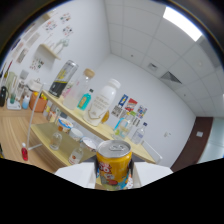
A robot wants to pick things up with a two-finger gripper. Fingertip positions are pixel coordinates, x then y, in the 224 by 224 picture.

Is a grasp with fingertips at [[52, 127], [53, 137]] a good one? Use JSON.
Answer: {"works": false, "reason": "slips"}

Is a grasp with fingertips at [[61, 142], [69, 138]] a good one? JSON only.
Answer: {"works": false, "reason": "misses"}

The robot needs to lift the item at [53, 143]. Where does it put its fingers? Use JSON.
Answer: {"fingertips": [[53, 132], [62, 137]]}

